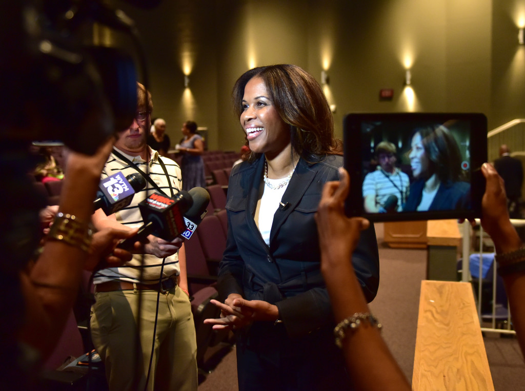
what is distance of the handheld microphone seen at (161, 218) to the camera 126.1 cm
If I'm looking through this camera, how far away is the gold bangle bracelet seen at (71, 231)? 97.2 cm
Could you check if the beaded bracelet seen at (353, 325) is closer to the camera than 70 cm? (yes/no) no
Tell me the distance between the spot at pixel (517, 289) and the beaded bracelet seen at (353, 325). 28.4 cm
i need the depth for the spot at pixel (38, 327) 91.4 cm
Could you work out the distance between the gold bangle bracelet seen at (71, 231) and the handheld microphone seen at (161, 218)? 30.1 cm
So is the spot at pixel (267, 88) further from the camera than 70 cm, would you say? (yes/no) yes
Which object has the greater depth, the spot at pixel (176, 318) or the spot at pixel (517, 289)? the spot at pixel (176, 318)
